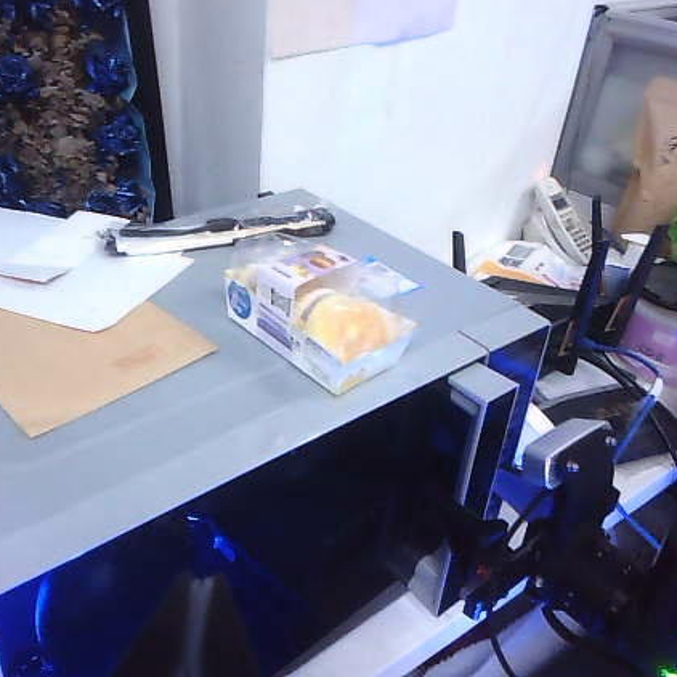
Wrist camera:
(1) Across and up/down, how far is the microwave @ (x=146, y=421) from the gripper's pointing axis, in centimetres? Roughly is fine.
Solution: Move 7 cm to the left and 21 cm down.
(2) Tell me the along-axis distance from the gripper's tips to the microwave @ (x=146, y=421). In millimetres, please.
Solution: That'd be 289 mm.
